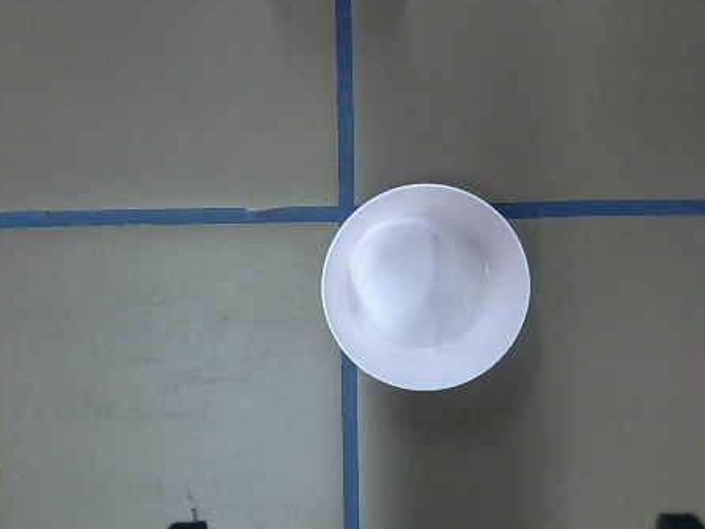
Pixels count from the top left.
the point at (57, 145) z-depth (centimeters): 46.5
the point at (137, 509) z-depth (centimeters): 47.9
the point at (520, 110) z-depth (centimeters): 45.3
